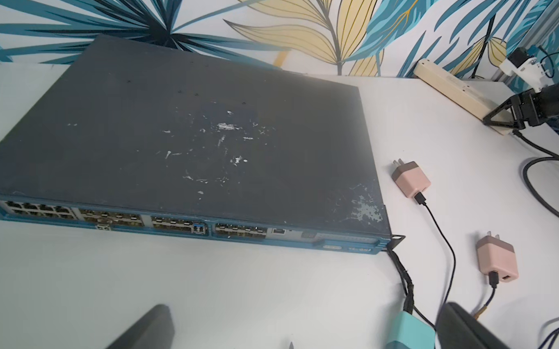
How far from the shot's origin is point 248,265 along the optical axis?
1.070ft

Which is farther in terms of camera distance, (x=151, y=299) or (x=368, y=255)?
(x=368, y=255)

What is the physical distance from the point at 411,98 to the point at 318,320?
49.2 cm

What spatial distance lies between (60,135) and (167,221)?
15.6 cm

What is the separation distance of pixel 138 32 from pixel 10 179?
28.6cm

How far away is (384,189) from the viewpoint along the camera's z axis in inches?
16.67

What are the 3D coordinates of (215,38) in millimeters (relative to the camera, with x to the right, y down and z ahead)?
(-113, -232, 502)

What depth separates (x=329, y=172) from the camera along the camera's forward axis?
14.43 inches

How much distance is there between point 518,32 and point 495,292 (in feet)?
2.227

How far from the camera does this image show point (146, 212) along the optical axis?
0.299 meters

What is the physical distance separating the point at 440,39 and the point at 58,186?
2.477ft

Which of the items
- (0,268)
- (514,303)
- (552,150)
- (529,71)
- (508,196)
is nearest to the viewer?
(0,268)

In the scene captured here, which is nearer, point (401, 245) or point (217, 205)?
point (217, 205)

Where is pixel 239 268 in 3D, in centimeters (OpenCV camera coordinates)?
(-4.3, 9.8, 32.2)

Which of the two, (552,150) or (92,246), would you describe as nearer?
(92,246)

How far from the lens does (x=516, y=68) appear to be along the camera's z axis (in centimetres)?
50.4

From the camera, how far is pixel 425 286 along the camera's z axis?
0.341 m

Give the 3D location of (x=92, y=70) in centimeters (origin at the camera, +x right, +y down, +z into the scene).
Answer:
(-25.9, -13.7, 40.2)

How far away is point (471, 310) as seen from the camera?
33.2cm

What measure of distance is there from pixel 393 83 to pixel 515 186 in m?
0.313

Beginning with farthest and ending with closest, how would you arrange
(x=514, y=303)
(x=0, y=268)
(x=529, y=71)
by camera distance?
(x=529, y=71) > (x=514, y=303) > (x=0, y=268)

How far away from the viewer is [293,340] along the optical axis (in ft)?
0.949

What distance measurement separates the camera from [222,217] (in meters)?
0.306
